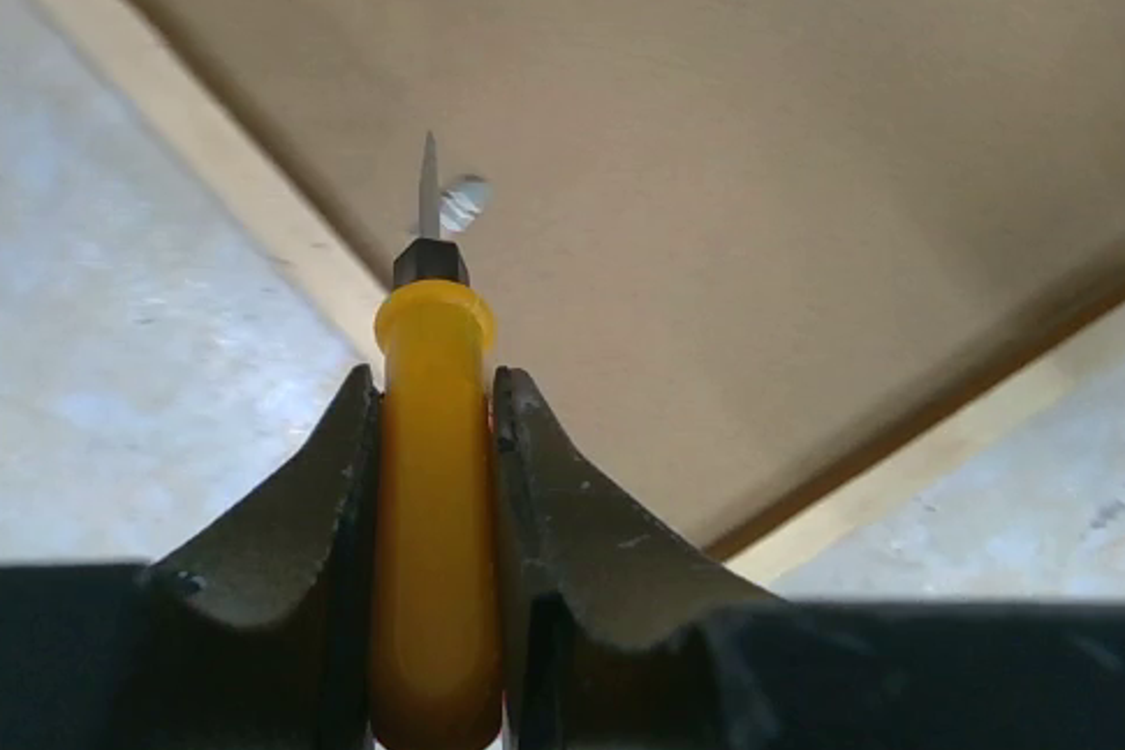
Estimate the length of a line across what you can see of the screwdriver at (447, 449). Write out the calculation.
Real size ≈ 1.3 cm
Endpoints: (383, 449), (489, 449)
Apparent size = 489 − 383 = 106 px
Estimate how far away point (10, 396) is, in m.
0.26
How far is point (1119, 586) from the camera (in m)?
0.31
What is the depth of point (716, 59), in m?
0.23
